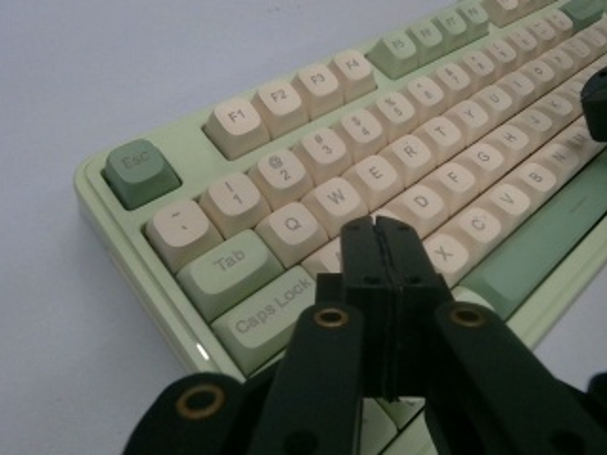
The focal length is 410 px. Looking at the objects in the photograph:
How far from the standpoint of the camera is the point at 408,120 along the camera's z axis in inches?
6.42

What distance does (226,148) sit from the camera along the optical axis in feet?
0.493

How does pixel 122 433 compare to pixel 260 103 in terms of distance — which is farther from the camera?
pixel 260 103

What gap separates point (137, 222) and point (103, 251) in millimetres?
36

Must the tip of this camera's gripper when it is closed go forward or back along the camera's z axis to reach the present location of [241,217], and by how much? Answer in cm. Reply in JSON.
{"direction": "forward", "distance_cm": 2.0}

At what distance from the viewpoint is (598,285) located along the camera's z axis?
6.40 inches

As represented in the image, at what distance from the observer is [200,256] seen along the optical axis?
0.408 ft

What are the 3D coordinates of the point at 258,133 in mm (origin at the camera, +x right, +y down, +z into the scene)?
(-16, -34, 152)

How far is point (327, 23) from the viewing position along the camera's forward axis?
0.258 m

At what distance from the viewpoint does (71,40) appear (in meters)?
0.230

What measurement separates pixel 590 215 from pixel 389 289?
0.119 metres

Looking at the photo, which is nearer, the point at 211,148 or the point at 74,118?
the point at 211,148

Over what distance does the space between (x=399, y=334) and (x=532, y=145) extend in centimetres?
13.6

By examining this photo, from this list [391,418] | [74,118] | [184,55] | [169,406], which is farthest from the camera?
[184,55]

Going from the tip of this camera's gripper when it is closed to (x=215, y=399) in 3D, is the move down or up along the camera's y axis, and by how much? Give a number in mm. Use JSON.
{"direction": "down", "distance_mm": 17}

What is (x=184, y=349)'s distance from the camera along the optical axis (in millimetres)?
118

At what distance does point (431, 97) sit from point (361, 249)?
111 millimetres

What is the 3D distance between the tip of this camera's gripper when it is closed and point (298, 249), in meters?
0.026

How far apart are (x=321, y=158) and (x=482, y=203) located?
2.42 inches

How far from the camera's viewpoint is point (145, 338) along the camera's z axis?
0.142 metres

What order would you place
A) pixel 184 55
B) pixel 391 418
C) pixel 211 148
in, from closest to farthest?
pixel 391 418
pixel 211 148
pixel 184 55

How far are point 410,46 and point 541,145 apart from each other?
0.239 feet

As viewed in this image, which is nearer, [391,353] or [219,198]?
[391,353]

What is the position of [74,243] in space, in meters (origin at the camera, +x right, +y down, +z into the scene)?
(-0.086, 0.006, 0.161)

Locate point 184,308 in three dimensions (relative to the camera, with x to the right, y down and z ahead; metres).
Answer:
(-0.034, 0.023, 0.121)

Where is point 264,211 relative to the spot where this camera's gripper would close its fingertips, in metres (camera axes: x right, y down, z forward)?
(-0.030, -0.013, 0.025)

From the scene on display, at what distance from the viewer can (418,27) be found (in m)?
0.191
